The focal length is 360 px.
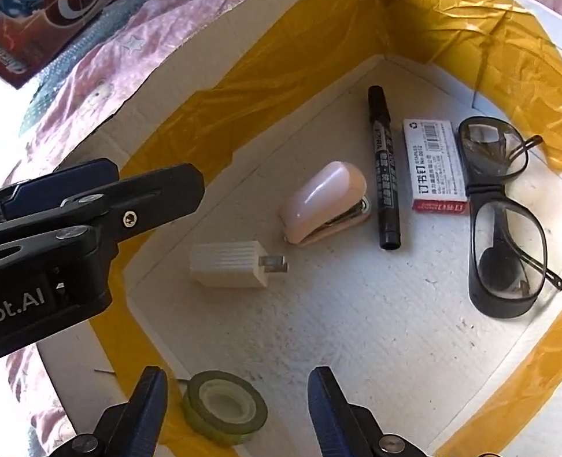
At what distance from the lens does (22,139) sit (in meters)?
0.384

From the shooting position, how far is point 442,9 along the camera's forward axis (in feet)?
0.651

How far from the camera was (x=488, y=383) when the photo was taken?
170mm

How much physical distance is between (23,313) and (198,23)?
430mm

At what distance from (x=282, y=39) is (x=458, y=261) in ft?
0.584

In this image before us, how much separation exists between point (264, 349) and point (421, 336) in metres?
0.096

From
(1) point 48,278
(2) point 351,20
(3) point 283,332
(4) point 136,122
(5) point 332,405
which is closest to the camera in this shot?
(1) point 48,278

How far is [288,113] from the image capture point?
258mm

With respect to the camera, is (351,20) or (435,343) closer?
(435,343)

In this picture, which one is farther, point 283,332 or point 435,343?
point 283,332

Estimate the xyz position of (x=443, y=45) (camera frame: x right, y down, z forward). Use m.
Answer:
(0.125, -0.141, 0.225)

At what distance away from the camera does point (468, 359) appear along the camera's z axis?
0.590 ft

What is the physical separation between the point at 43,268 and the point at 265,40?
0.195 metres

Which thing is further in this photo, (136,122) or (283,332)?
(283,332)

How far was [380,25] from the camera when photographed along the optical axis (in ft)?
0.829

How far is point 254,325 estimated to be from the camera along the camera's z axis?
218mm

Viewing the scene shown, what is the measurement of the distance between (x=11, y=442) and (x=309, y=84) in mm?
402

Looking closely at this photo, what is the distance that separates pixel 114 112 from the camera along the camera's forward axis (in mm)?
159

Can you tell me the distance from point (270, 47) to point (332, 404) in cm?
20.4

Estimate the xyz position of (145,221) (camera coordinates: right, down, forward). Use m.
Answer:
(-0.042, -0.003, 0.106)

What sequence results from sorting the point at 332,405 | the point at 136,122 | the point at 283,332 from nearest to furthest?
the point at 332,405
the point at 136,122
the point at 283,332

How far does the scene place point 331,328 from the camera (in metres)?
0.207

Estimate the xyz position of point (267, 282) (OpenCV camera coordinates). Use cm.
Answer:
(-0.8, 3.5, 22.8)
